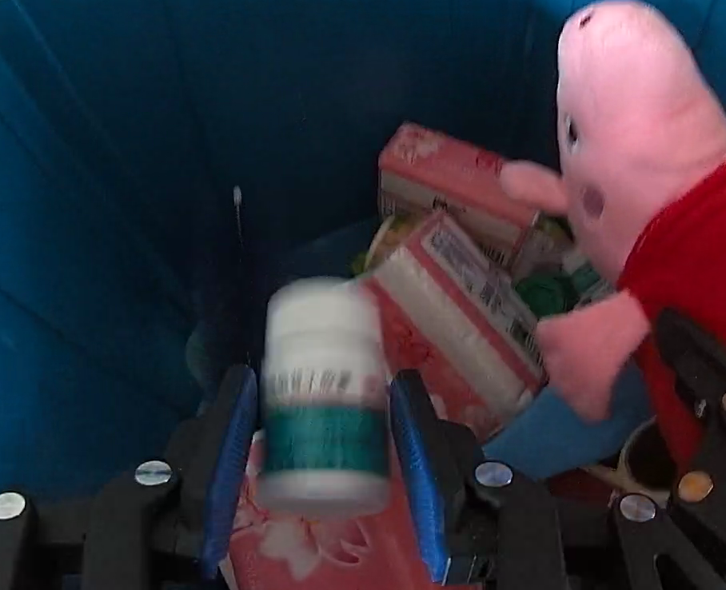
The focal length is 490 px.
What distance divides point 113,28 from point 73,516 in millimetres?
243

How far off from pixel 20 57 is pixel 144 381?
7.87 inches

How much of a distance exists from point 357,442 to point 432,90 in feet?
0.984

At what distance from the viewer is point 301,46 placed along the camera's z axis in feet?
0.882

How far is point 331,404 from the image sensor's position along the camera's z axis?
10.8cm

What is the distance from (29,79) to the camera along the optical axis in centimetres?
20.2

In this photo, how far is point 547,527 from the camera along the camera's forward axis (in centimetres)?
6.8

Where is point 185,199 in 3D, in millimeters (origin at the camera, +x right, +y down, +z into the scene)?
(-121, -65, 316)

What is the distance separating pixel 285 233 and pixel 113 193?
0.140 m

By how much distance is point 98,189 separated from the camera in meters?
0.274

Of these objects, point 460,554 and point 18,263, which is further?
point 18,263

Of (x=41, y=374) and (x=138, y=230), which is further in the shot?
(x=138, y=230)

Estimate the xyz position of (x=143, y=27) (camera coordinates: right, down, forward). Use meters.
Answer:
(-0.116, -0.143, 0.217)

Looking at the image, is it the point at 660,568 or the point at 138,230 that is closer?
the point at 660,568

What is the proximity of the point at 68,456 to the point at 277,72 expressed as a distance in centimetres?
24.2

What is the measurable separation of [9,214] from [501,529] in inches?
9.08

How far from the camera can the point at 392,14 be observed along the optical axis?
27.7 centimetres

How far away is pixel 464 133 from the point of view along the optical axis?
0.384 m

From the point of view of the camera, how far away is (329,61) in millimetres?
285

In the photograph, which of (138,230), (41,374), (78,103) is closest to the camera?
(41,374)

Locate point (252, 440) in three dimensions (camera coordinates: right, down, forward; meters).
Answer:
(-0.025, 0.034, 0.108)

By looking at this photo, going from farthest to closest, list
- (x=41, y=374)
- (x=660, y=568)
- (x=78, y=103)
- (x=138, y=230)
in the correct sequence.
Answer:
(x=138, y=230), (x=78, y=103), (x=41, y=374), (x=660, y=568)

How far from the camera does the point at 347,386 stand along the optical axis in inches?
4.34
